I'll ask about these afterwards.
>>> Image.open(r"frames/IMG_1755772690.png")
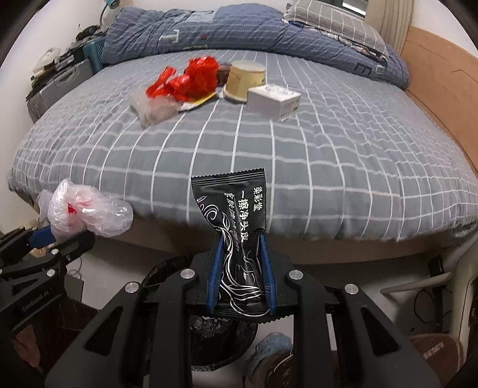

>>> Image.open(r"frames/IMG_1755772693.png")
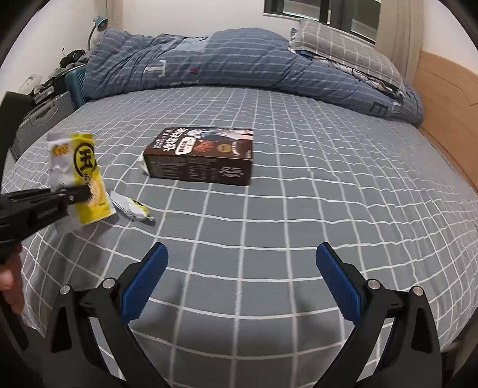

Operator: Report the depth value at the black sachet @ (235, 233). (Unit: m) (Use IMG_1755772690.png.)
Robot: about 0.12 m
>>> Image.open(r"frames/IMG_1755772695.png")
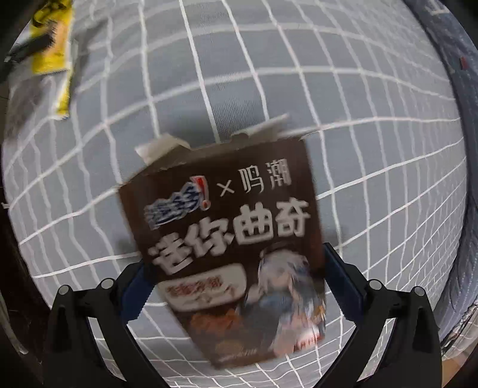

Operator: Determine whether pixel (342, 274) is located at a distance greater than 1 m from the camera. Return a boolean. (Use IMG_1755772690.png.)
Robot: false
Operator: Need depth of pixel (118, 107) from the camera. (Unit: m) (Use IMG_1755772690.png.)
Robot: about 0.31 m
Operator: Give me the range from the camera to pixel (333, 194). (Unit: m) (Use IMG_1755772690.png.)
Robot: about 0.21 m
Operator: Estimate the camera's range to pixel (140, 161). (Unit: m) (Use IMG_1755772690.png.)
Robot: about 0.22 m
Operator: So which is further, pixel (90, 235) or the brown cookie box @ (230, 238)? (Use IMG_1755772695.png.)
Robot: pixel (90, 235)
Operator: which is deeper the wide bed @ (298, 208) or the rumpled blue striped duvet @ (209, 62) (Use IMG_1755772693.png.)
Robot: the rumpled blue striped duvet
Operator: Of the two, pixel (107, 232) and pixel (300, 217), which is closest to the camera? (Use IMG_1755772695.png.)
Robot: pixel (300, 217)
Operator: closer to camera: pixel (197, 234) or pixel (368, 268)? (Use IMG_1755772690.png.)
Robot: pixel (197, 234)
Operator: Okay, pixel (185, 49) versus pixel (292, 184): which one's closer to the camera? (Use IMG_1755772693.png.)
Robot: pixel (292, 184)
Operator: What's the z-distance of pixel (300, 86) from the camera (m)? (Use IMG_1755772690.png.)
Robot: about 0.41 m
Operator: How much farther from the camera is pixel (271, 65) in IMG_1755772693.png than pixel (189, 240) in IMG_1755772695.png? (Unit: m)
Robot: 0.55 m
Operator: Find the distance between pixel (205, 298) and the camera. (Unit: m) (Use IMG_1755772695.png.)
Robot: about 0.08 m
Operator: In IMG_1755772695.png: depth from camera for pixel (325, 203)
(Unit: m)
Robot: about 0.13 m
